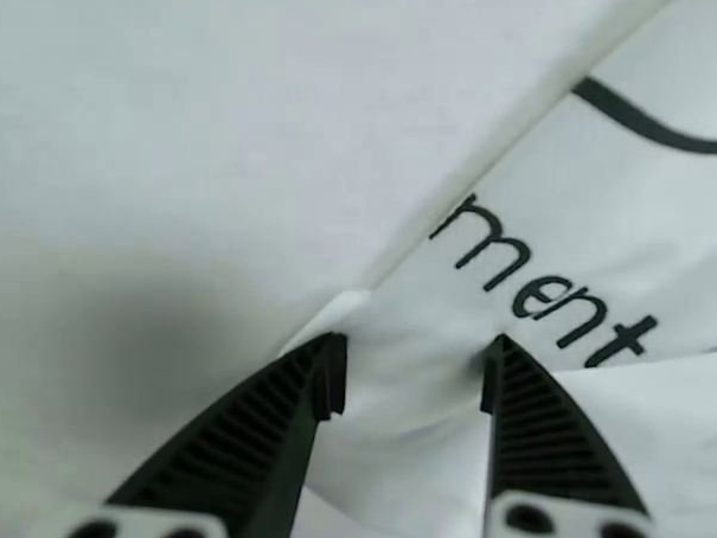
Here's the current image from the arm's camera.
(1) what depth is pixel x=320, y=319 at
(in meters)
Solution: 0.114 meters
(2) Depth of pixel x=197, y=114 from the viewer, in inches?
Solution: 3.5 inches
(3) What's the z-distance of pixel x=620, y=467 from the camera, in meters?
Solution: 0.086 meters
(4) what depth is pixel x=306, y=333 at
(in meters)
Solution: 0.116 meters
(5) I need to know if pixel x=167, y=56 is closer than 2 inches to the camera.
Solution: No
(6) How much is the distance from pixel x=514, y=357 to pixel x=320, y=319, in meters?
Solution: 0.043 meters
